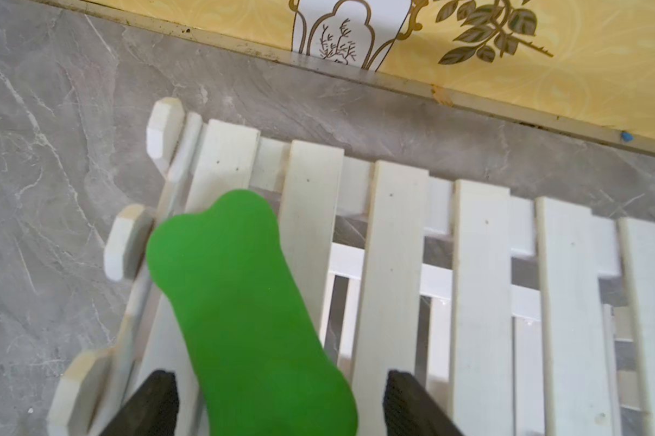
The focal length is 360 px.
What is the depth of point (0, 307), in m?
0.371
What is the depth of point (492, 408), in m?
0.114
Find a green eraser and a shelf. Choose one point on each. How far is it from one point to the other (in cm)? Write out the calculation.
Green eraser: pixel (235, 321), depth ≈ 9.9 cm
Shelf: pixel (479, 265), depth ≈ 12.8 cm
Offset in the image plane ≈ 8.3 cm
Depth offset = 12.8 - 9.9 = 2.9 cm
Total distance = √(offset in the image plane² + depth offset²) = √(8.3² + 2.9²) = 8.8 cm
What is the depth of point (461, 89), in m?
0.504
